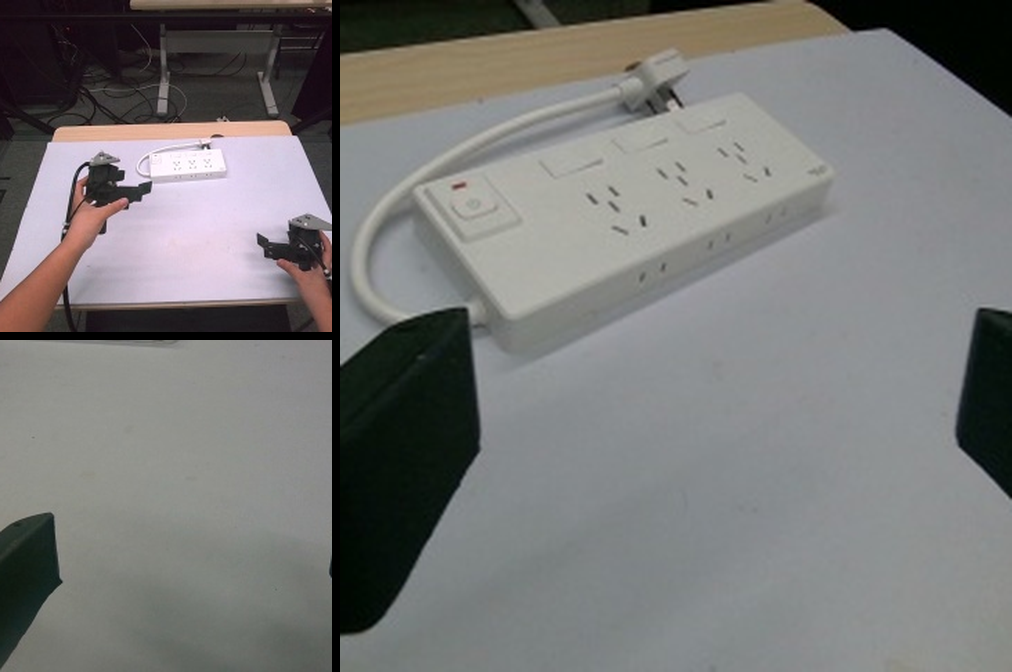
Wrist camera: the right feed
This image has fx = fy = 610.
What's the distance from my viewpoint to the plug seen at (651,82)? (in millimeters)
358 mm
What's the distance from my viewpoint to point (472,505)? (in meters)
0.217 m
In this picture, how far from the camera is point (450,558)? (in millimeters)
205 mm
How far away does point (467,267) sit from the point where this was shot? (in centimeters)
25.3 cm
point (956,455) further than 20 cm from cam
Yes
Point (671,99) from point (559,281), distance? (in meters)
0.173 m
